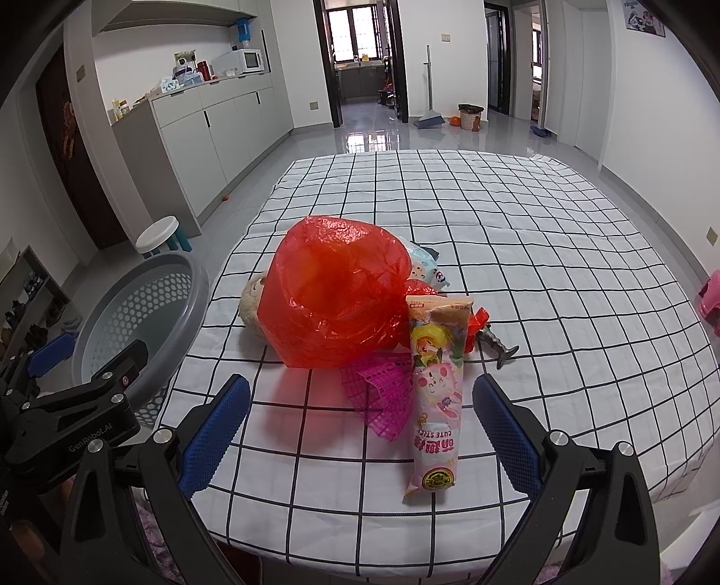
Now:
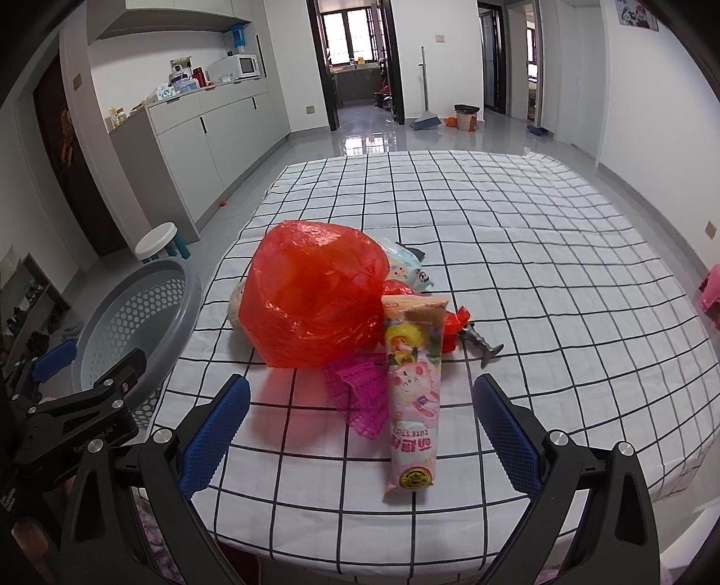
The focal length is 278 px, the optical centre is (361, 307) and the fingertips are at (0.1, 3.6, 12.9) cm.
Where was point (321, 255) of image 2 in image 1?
[348, 252]
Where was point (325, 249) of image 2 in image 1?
[351, 246]
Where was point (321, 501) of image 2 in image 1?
[338, 503]
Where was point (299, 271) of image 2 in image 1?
[322, 267]
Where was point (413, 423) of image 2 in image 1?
[437, 424]
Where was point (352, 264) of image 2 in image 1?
[377, 262]
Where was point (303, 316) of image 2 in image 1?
[327, 315]
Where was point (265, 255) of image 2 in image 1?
[289, 250]
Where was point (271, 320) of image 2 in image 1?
[293, 318]
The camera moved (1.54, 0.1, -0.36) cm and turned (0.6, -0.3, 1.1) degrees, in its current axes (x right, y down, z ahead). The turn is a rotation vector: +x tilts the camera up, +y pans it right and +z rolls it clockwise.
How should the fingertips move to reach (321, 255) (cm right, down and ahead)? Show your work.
In image 1: (348, 252)
Lens distortion: small
Corrected for the turn = (348, 252) rotated by (-0.6, 0.3, -1.1) degrees = (348, 255)
Shift in x = 348 - 321 = 27 px
Pixels from centre = 348 - 361 = -13 px
Depth = (focal length * move right - pixels from centre * move ahead) / shift = (278 * 1.54 - (-13) * (-0.36)) / 27 = (428.12 - 4.68) / 27 = 423.44 / 27 = 15.7 cm
Right of the camera = (x - centre x) * depth / focal length = (321 - 361) * 15.7 / 278 = -2.3 cm
Down from the camera = (y - centre y) * depth / focal length = (255 - 307) * 15.7 / 278 = -2.9 cm
Offset = (right, down, depth) - fingertips = (-2.3, -2.9, 15.7) - (0.1, 3.6, 12.9) = (-2.4, -6.5, 2.8) cm
Would closing now pinch that exact spot? no
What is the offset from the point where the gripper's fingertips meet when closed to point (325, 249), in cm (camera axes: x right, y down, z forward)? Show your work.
In image 1: (351, 246)
Lens distortion: small
Corrected for the turn = (351, 246) rotated by (-0.6, 0.3, -1.1) degrees = (351, 249)
Shift in x = 351 - 325 = 26 px
Pixels from centre = 351 - 361 = -10 px
Depth = (focal length * move right - pixels from centre * move ahead) / shift = (278 * 1.54 - (-10) * (-0.36)) / 26 = (428.12 - 3.6) / 26 = 424.52 / 26 = 16.3 cm
Right of the camera = (x - centre x) * depth / focal length = (325 - 361) * 16.3 / 278 = -2.1 cm
Down from the camera = (y - centre y) * depth / focal length = (249 - 307) * 16.3 / 278 = -3.4 cm
Offset = (right, down, depth) - fingertips = (-2.1, -3.4, 16.3) - (0.1, 3.6, 12.9) = (-2.2, -7.0, 3.4) cm
Would closing now pinch that exact spot? no
